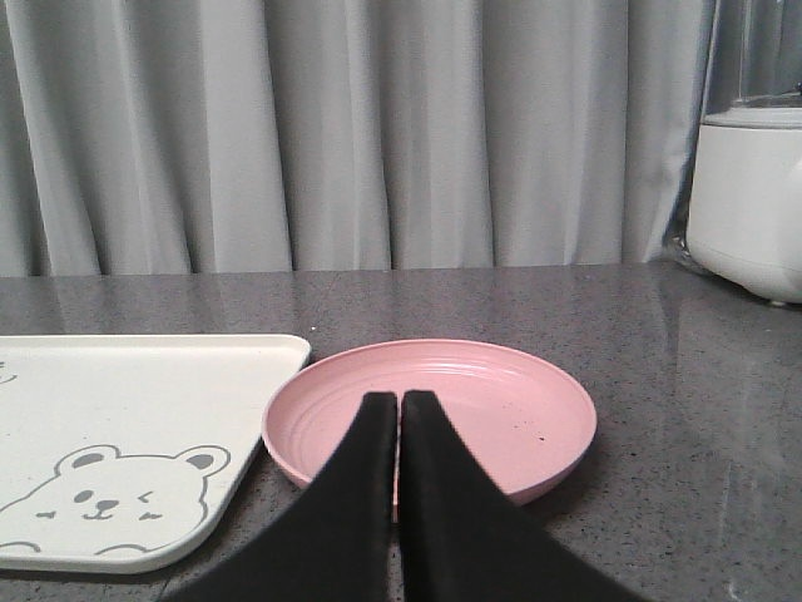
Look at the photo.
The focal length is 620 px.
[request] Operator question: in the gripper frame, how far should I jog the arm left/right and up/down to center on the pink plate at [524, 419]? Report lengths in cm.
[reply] Right by 8.4 centimeters, down by 15.6 centimeters.
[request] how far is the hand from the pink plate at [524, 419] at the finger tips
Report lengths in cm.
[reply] 30.0 centimeters.
